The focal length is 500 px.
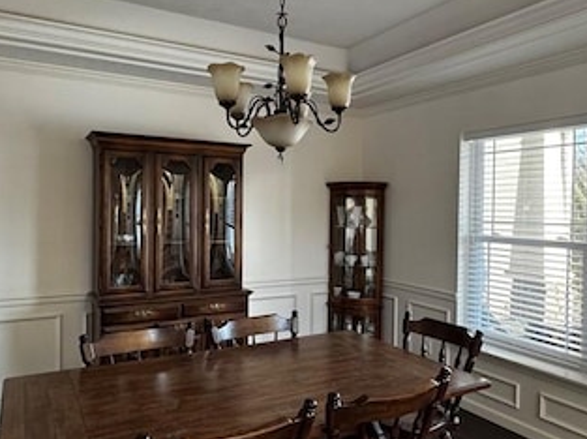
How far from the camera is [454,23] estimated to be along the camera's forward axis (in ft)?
11.0

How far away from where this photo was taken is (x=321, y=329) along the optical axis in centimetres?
492

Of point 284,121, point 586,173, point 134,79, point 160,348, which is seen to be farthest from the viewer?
point 134,79

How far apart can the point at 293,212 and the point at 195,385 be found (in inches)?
103

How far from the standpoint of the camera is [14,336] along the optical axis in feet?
11.7

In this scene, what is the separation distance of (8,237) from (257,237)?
6.43 ft

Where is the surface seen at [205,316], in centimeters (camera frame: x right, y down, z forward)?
(-66, 72, 376)

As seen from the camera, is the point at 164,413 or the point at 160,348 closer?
the point at 164,413

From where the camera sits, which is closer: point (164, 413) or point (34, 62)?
point (164, 413)

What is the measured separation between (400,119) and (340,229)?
1166mm

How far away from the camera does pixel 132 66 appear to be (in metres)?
3.58

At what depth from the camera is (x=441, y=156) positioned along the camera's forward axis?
4.16m

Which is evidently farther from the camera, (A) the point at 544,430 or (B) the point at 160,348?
(A) the point at 544,430

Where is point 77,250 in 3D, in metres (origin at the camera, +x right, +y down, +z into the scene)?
(-1.62, 0.23, 3.75)

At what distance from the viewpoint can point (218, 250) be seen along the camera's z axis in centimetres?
394

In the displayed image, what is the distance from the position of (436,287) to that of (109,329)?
258 centimetres

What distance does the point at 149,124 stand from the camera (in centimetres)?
397

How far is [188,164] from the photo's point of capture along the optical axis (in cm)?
374

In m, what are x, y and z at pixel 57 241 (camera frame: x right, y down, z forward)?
(-1.74, 0.16, 3.69)

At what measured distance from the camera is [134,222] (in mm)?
3598

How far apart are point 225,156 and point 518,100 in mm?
2182

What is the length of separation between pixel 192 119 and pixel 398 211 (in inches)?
78.9

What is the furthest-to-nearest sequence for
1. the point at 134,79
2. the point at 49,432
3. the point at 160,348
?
the point at 134,79, the point at 160,348, the point at 49,432
